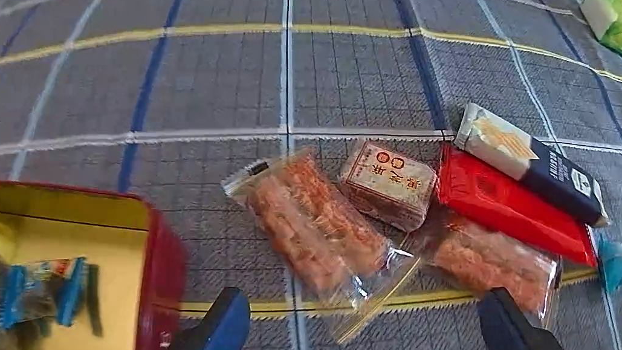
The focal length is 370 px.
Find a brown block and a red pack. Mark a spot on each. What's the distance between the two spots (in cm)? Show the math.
Brown block: pixel (386, 183), depth ≈ 19.7 cm
Red pack: pixel (507, 207), depth ≈ 19.8 cm
Difference in the image plane ≈ 7.0 cm
Depth difference = 19.8 − 19.7 = 0.1 cm
Distance = √(difference in the image plane² + depth difference²) = √(7.0² + 0.1²) = 7.0 cm
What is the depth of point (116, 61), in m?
0.234
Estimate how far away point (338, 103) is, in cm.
24.8
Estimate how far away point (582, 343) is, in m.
0.197
